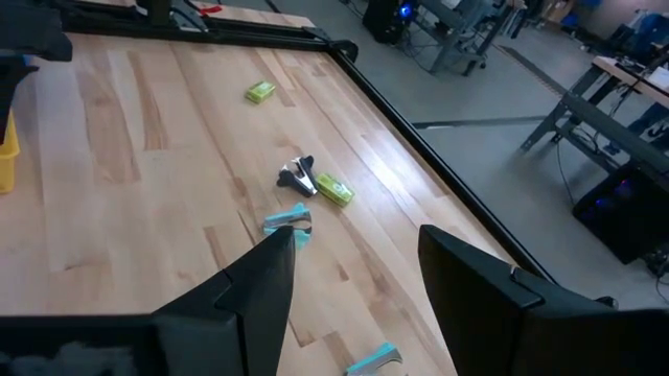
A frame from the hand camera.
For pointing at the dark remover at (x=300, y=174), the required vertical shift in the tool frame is down.
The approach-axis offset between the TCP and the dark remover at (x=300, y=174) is 33.6 cm.
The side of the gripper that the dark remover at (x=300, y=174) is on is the left.
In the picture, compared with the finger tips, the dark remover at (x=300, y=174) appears higher.
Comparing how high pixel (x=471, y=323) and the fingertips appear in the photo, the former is lower.
